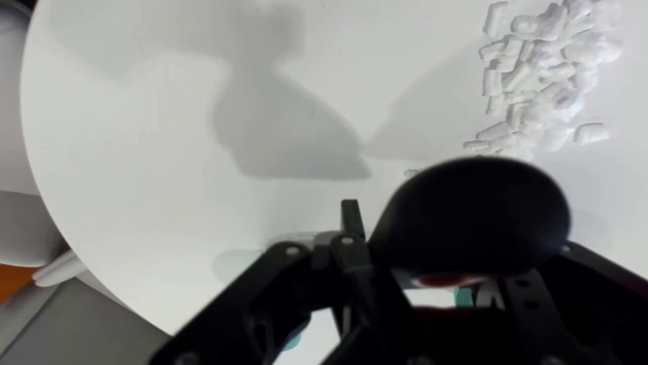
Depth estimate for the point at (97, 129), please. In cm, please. I'd estimate 43.1 centimetres.
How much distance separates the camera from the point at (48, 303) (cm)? Looks like 111.4 centimetres.
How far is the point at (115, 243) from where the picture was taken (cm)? About 53.8 centimetres from the camera.
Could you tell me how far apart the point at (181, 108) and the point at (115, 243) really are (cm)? Close to 25.8 centimetres.
